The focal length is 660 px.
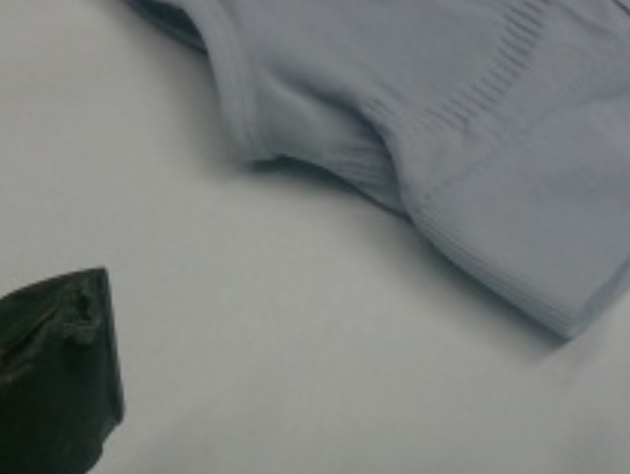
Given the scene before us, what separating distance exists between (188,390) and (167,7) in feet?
0.742

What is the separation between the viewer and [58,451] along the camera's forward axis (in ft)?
0.245

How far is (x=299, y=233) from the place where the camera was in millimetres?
223

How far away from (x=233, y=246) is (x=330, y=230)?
0.033m

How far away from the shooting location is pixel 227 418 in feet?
0.557

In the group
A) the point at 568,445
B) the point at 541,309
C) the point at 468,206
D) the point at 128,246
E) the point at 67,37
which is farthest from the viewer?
the point at 67,37

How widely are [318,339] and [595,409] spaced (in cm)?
7.8

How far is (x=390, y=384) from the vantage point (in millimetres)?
175

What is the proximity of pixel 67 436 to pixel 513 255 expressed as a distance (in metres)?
0.144

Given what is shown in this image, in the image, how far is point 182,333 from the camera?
0.192 metres

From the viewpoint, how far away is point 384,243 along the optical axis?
21.8 cm

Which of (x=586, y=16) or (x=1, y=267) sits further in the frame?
(x=586, y=16)

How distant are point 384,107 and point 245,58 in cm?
6.1

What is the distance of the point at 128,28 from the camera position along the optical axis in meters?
0.352

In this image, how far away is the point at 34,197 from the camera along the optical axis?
24.5 centimetres

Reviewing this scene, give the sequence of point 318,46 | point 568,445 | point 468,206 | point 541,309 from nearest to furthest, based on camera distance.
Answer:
1. point 568,445
2. point 541,309
3. point 468,206
4. point 318,46

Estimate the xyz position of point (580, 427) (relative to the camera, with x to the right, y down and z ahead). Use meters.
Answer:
(0.069, 0.049, 0.161)

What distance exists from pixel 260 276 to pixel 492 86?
112 mm

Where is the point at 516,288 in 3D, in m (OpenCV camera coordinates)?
(0.057, 0.015, 0.181)

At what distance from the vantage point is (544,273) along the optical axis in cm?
18.6

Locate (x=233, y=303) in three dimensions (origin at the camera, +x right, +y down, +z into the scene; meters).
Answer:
(-0.024, 0.020, 0.200)

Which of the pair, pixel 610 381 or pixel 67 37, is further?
pixel 67 37
